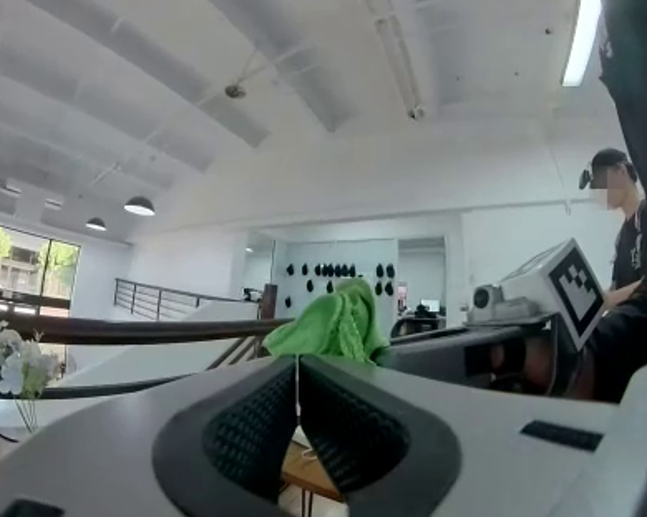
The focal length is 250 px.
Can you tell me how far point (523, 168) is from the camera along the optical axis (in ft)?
7.973

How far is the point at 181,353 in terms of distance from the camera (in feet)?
7.382

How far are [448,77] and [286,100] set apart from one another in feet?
6.523

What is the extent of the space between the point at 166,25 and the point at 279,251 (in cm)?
435.0

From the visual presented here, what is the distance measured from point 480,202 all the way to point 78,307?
766.5 centimetres

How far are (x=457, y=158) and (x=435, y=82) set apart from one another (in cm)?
91.6

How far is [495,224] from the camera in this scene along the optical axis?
2.708 metres

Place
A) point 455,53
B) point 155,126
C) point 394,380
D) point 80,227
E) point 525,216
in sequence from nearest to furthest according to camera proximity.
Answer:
point 394,380 → point 455,53 → point 525,216 → point 155,126 → point 80,227

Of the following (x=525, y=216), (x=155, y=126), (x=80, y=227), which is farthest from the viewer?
(x=80, y=227)

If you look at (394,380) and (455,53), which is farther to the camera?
(455,53)

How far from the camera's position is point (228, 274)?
411.7 cm

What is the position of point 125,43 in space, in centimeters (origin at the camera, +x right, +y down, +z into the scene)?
(-218.6, -241.4, 172.7)

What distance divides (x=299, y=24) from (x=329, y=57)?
0.497 m

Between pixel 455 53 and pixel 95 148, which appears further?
pixel 95 148

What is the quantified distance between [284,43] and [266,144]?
1.886 metres

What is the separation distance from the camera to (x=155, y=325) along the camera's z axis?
770mm

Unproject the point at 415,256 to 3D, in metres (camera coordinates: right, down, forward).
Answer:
(1.761, -0.034, 4.744)

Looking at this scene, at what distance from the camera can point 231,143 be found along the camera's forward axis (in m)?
3.767

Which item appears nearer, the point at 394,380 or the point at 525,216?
the point at 394,380

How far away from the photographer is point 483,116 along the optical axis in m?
2.644

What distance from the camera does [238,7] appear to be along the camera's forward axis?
1.568m

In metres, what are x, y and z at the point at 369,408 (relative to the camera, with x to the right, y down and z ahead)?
(0.015, 0.046, 0.072)

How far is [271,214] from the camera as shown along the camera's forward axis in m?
3.575
